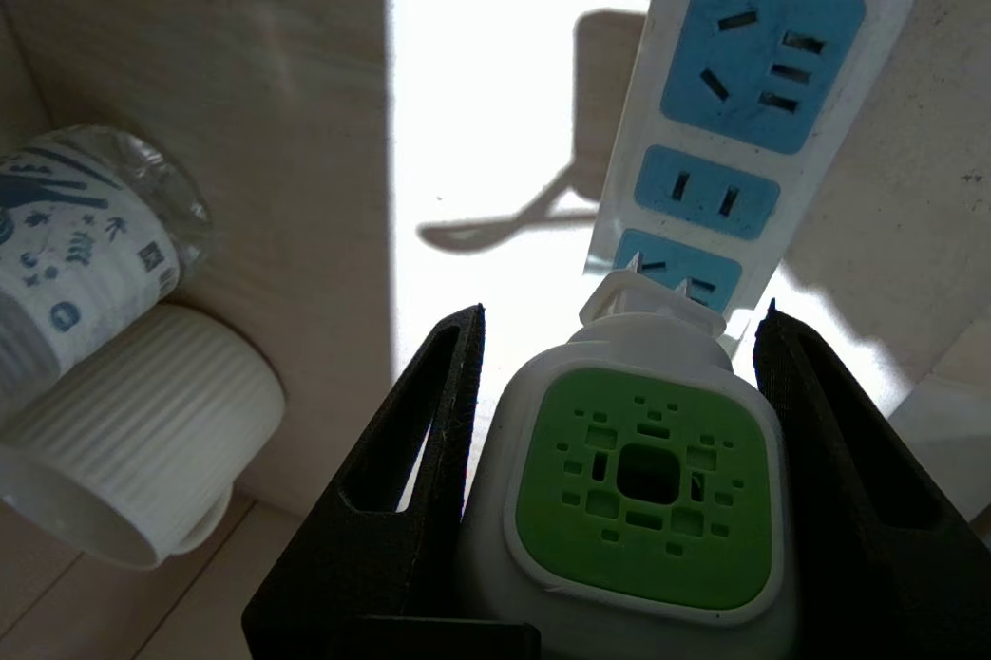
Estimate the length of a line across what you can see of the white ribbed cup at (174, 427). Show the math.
Actual size ≈ 12.8 cm
Edge pixels: (42, 528), (263, 360)
Apparent size = sqrt((263 - 42)^2 + (528 - 360)^2) = 278 px
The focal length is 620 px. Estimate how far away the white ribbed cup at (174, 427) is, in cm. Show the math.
Depth = focal length * actual size / apparent size = 620 * 12.8 / 278 = 28.5 cm
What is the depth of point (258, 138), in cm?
22.8
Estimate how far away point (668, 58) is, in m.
0.140
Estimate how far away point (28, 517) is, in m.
0.277
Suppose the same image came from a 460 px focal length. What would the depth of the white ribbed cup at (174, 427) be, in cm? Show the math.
Depth = focal length * actual size / apparent size = 460 * 12.8 / 278 = 21.2 cm
